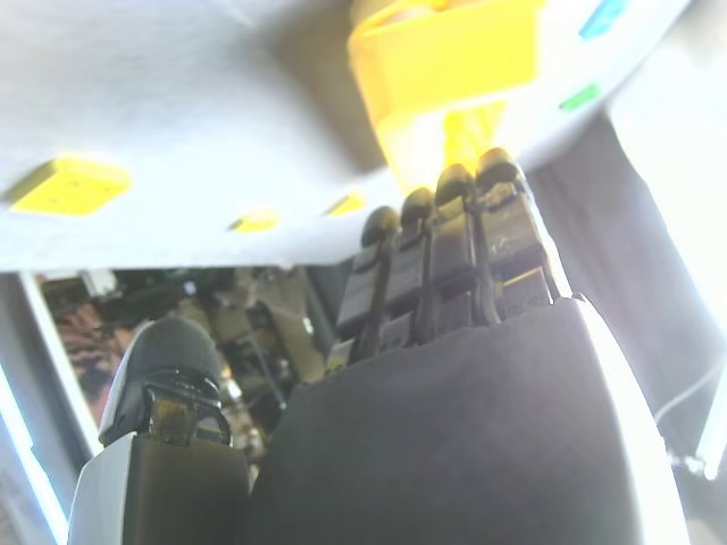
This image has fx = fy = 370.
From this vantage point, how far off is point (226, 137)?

about 218 mm

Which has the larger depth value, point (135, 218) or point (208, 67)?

point (135, 218)

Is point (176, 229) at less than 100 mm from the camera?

no

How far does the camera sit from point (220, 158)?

about 233 mm

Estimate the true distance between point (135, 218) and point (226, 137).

about 90 mm

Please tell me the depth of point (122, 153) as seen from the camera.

about 190 mm

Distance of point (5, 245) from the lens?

about 209 mm

